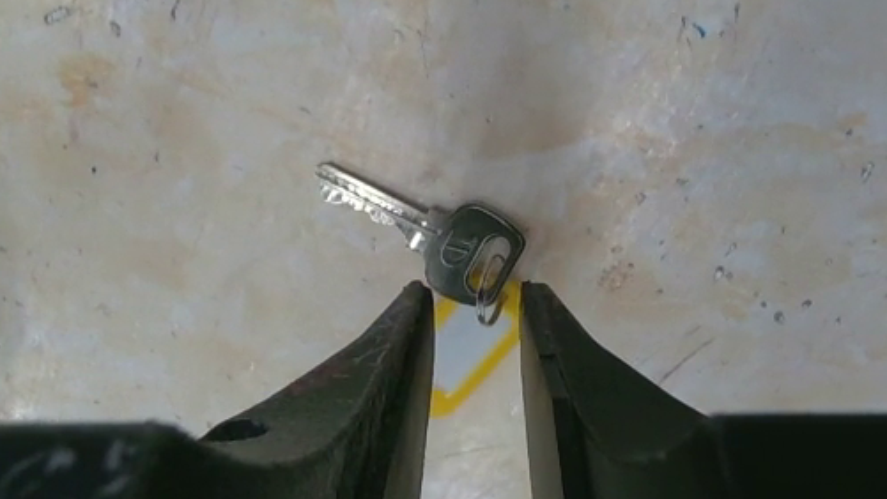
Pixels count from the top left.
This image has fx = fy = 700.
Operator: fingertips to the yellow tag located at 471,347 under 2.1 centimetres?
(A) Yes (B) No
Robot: (B)
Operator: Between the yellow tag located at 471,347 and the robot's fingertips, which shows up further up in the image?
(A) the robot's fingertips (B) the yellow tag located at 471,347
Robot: (A)
